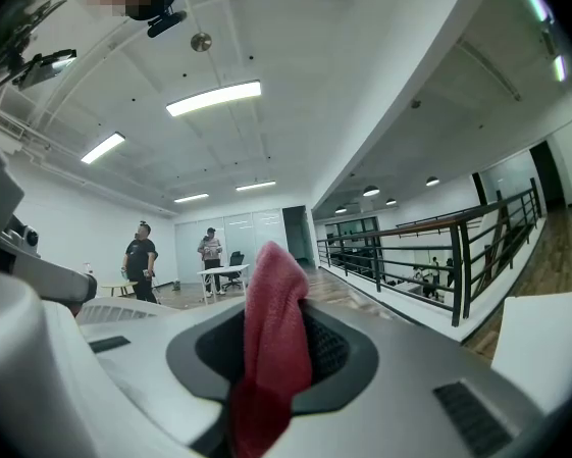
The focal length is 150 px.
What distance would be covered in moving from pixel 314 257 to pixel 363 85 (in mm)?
4752

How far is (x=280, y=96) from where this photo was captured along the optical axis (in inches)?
88.88

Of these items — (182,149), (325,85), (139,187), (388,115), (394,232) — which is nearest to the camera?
(388,115)

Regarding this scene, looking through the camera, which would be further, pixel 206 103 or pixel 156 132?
pixel 156 132

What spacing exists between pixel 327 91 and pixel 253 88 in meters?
1.520

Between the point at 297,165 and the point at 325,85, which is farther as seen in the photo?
the point at 297,165

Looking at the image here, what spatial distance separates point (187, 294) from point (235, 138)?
439.6cm

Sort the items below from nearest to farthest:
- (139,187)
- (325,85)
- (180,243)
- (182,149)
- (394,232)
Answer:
(394,232) < (325,85) < (182,149) < (139,187) < (180,243)

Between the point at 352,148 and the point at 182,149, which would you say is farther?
the point at 182,149

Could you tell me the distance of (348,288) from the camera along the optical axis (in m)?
2.717

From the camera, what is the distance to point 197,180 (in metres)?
4.484

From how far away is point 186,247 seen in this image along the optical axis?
209.97 inches

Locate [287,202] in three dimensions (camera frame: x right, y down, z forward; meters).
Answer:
(0.039, -0.934, 5.354)

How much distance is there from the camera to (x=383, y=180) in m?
5.653

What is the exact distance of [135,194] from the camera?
3.695 meters

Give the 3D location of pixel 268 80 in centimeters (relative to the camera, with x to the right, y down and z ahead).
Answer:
(-25.3, -244.2, 187.1)

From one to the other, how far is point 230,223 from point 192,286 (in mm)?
2639

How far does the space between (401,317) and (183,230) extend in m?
6.756

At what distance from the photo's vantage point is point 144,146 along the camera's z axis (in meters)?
2.516

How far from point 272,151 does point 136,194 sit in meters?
4.768

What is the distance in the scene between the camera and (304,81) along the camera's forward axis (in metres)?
1.943

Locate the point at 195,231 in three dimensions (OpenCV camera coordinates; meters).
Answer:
(-3.491, 0.114, 5.372)

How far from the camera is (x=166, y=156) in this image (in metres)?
3.179
